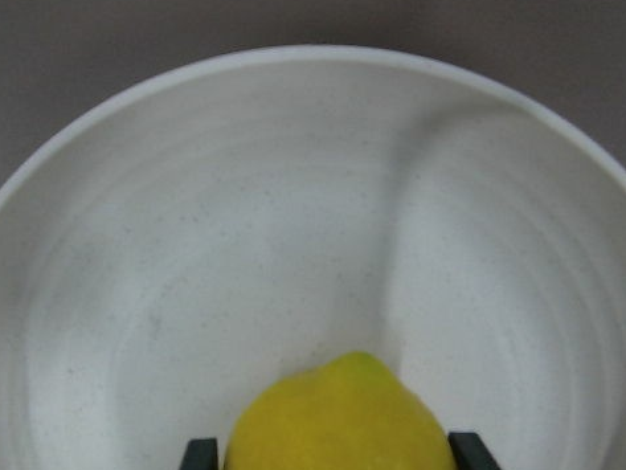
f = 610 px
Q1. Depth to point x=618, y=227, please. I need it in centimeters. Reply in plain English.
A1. 14.8 cm.

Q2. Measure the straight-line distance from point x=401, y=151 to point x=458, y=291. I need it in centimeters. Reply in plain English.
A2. Straight line: 4.2 cm.

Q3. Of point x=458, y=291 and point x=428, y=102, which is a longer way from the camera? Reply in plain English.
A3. The farther one is point x=458, y=291.

